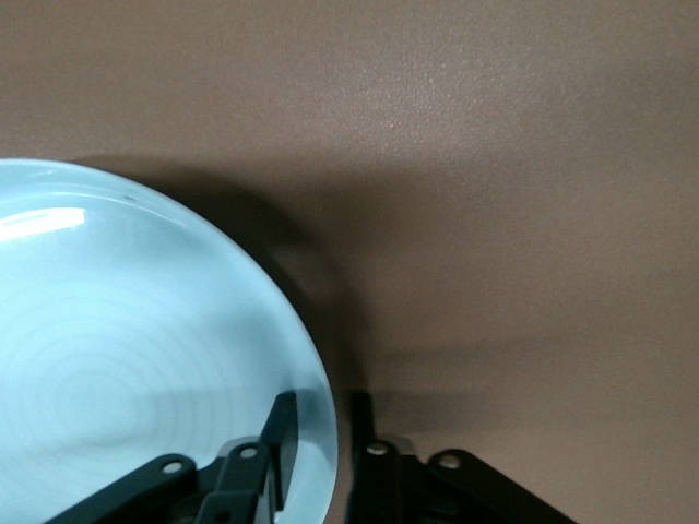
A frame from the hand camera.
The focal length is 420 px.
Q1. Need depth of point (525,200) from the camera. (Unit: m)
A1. 0.139 m

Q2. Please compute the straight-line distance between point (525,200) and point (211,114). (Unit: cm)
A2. 10.6 cm

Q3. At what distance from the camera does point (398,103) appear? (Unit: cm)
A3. 13.3 cm

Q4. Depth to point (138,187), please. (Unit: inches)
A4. 4.8 in

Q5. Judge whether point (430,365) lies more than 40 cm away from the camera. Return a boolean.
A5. False

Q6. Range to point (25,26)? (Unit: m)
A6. 0.131 m

